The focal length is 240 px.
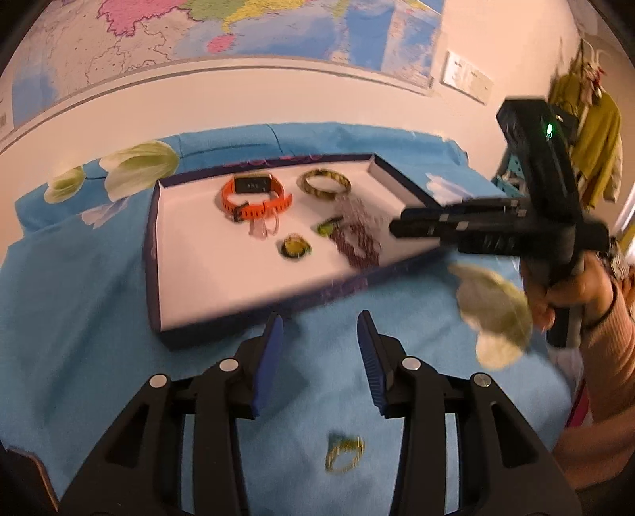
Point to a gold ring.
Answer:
[345, 456]

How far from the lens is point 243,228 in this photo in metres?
0.220

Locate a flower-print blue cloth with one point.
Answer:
(79,317)

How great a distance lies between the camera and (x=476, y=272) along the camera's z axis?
0.232 metres

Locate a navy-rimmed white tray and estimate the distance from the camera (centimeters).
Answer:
[152,254], 15.3 centimeters

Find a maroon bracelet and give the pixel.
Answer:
[357,246]

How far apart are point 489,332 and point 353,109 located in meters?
0.403

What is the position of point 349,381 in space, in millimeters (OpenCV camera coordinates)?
(19, 80, 140)

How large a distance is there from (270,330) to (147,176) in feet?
1.022

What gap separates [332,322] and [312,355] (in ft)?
0.097

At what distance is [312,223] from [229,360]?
0.181 meters

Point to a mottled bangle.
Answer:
(326, 184)

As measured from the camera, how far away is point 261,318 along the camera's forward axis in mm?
148

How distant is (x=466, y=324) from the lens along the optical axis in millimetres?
183

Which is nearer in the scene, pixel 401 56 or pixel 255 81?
pixel 255 81

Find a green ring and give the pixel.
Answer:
[295,246]

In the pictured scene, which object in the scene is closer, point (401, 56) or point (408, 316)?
point (408, 316)

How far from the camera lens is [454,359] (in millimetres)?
158

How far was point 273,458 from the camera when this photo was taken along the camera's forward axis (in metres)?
0.098

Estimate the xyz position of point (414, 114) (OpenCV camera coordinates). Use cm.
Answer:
(20.9, -31.1, 44.0)

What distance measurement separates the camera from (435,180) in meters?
0.384

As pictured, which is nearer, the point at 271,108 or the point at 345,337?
the point at 345,337

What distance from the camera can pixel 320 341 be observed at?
158 millimetres
